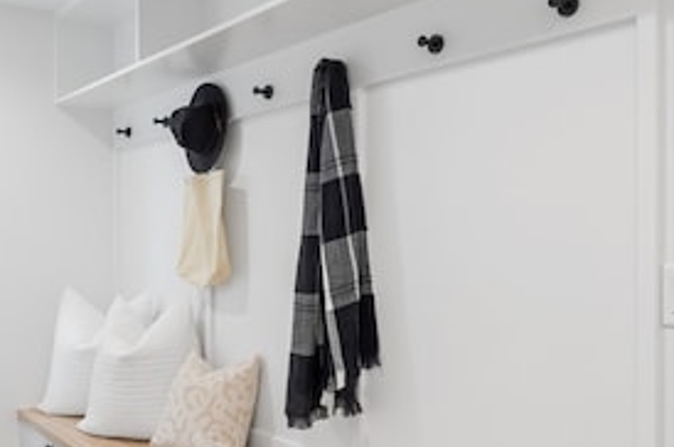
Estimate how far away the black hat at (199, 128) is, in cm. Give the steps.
Opposite edges: (199, 84), (199, 174)
Real size: about 32.9 cm
Size in pixels = 174 - 84 = 90 px
Focal length: about 740 px
Distance = focal length * real size / size in pixels = 740 * 32.9 / 90 = 270.5 cm
